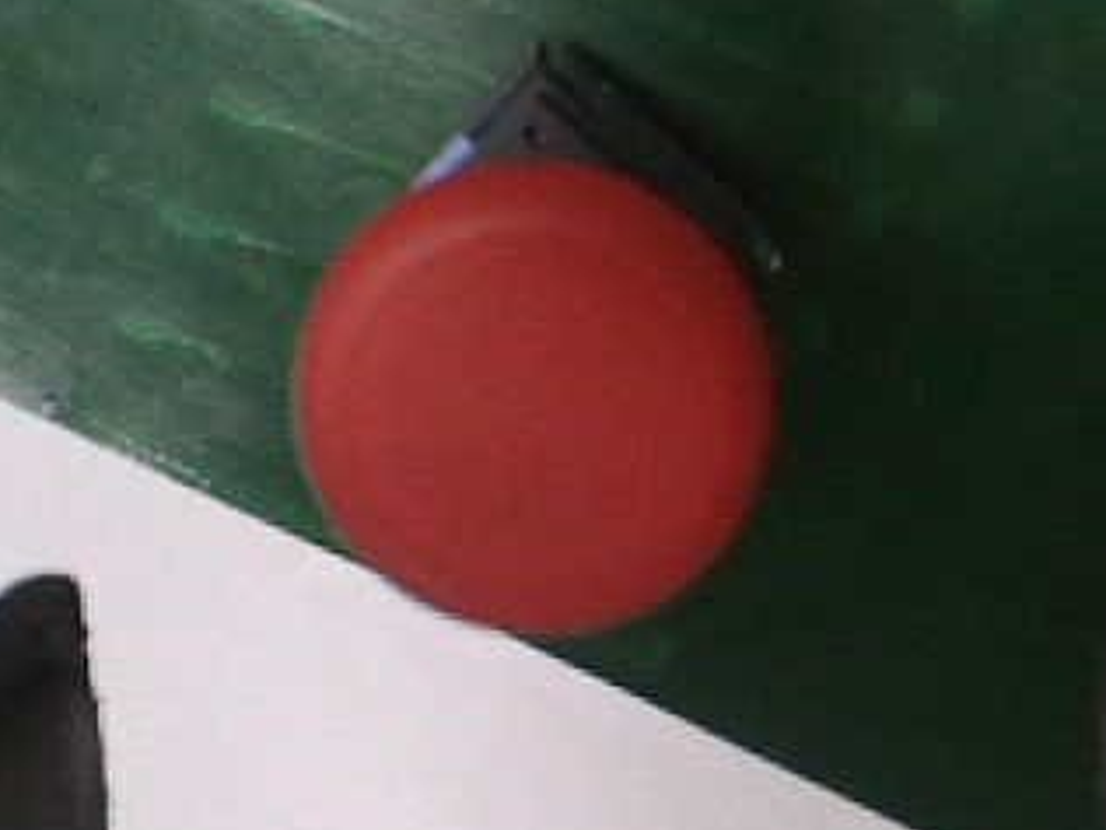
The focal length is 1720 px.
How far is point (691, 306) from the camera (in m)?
0.143
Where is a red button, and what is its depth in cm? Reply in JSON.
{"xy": [537, 372], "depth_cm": 14.3}
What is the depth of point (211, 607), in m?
0.296
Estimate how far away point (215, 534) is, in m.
0.294
